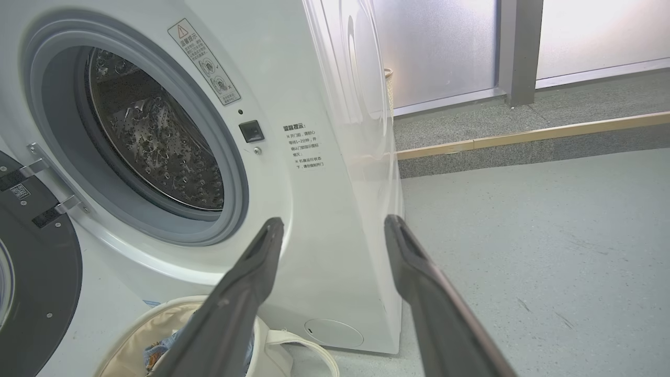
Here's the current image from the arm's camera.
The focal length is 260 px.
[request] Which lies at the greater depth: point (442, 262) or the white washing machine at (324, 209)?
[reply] point (442, 262)
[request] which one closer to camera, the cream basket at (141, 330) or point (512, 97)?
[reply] the cream basket at (141, 330)
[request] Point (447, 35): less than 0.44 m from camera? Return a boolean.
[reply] false
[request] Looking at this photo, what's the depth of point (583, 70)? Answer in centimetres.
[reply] approximately 96.0 cm
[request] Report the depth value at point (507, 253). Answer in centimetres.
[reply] approximately 61.9 cm
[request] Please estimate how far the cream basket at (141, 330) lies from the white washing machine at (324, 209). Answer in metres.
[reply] approximately 0.458 m
